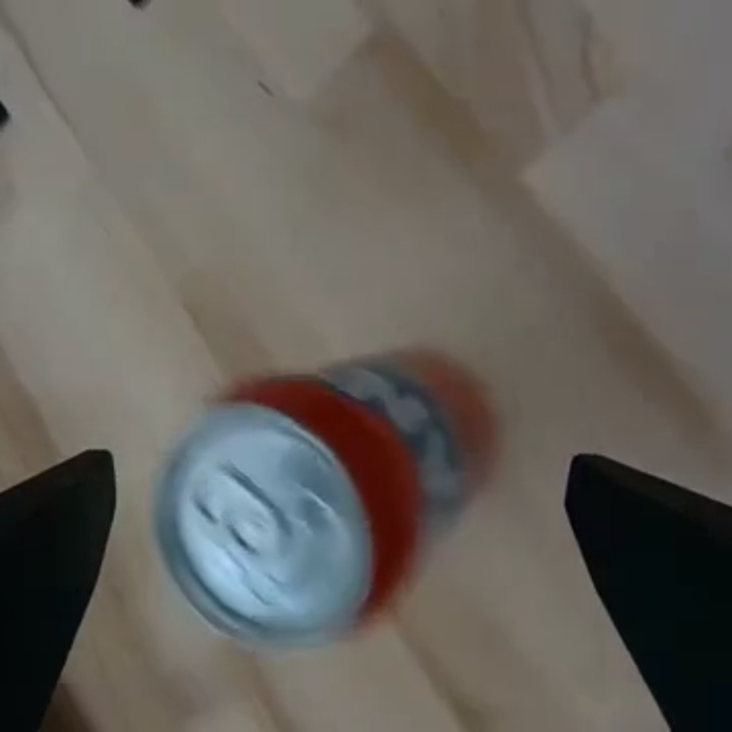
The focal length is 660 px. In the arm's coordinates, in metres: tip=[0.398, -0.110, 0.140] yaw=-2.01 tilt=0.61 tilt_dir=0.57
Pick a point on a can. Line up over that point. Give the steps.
Can: pixel (332, 460)
Going straight down, the gripper lands at: (527, 412)
Error right in the image ~ -0.014 m
Error up in the image ~ 0.000 m
Image right, in the arm's axes = (cos(yaw), sin(yaw)) = (cos(-2.01), sin(-2.01)) = (-0.425, -0.905)
Image up, in the arm's axes = (-sin(yaw), cos(yaw)) = (0.905, -0.425)
Move = error right * image right + error up * image up = -0.014 * (-0.425, -0.905) + 0.000 * (0.905, -0.425) = (0.006, 0.013) m
New position = tip + move = (0.398, -0.110) + (0.006, 0.013) = (0.404, -0.097) m
Distance to move = sqrt(0.006**2 + 0.013**2) = 0.014 m
Lined up before moving (within 0.02 m)? 0.014 < 0.02, so yes
